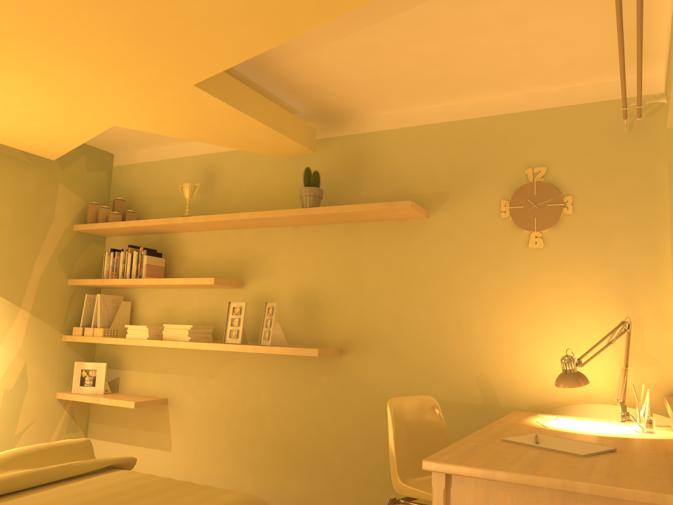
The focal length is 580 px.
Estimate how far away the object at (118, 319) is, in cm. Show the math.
Endpoints: (93, 328), (126, 328)
Physical size ≈ 23.8 cm
Apparent size = 126 − 93 = 33 px
Depth = focal length × physical size ÷ apparent size = 580 × 23.8 ÷ 33 = 418.3 cm
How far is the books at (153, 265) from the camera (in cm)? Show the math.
Endpoints: (152, 249), (152, 277)
Physical size ≈ 19.8 cm
Apparent size = 277 − 249 = 28 px
Depth = focal length × physical size ÷ apparent size = 580 × 19.8 ÷ 28 = 410.1 cm
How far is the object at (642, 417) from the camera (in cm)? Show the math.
Endpoints: (645, 402), (645, 433)
Physical size ≈ 12.8 cm
Apparent size = 433 − 402 = 31 px
Depth = focal length × physical size ÷ apparent size = 580 × 12.8 ÷ 31 = 239.5 cm
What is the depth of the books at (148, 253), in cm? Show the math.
Endpoints: (144, 247), (141, 278)
Physical size ≈ 21.7 cm
Apparent size = √((144 − 141)² + (278 − 247)²) = 31 px
Depth = focal length × physical size ÷ apparent size = 580 × 21.7 ÷ 31 = 406.0 cm
